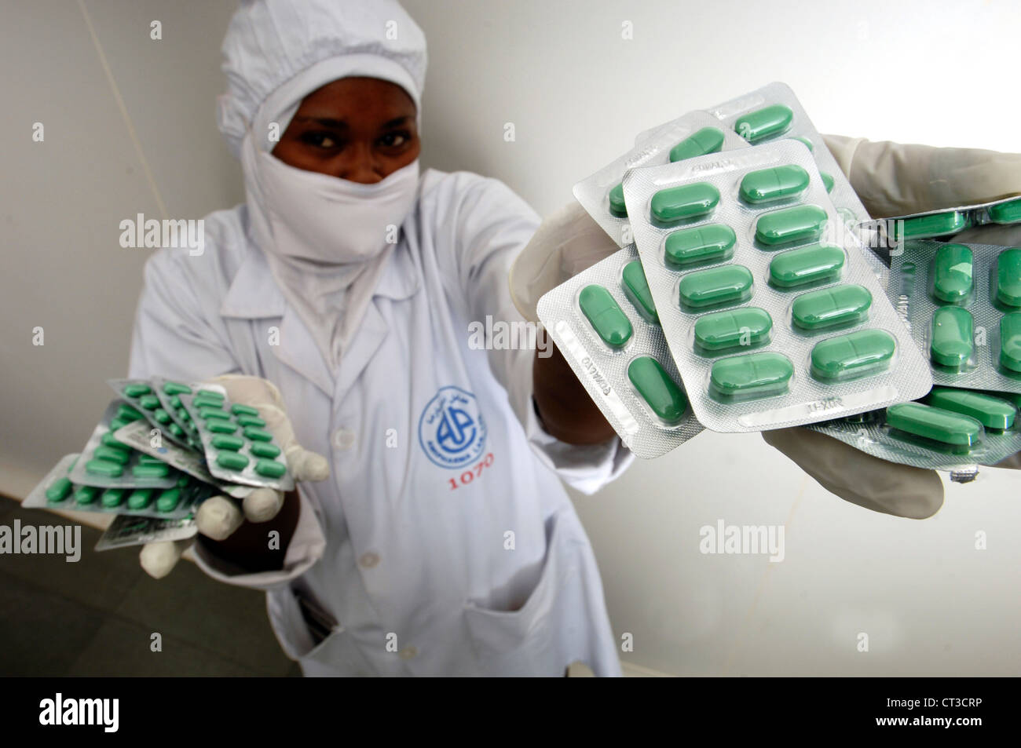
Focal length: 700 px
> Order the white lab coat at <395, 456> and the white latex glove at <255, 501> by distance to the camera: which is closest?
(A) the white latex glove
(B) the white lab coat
A
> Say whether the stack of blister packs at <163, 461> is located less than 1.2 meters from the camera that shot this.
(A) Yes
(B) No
A
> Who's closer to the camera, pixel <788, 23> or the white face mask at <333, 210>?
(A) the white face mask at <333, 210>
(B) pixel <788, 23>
B
